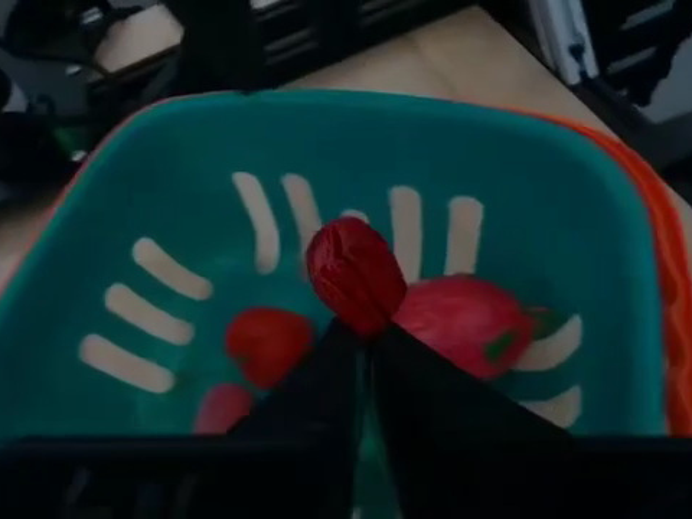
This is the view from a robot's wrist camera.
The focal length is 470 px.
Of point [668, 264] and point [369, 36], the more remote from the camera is point [369, 36].
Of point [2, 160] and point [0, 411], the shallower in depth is point [0, 411].
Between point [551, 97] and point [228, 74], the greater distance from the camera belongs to point [551, 97].
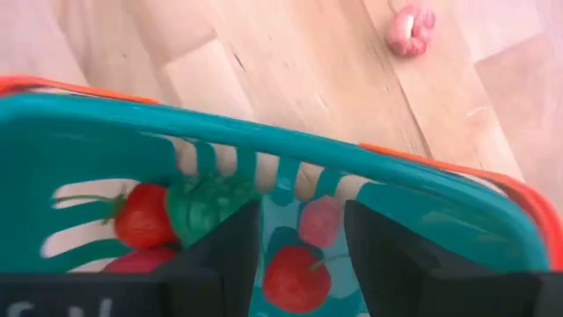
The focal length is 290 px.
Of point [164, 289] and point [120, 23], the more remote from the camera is point [120, 23].
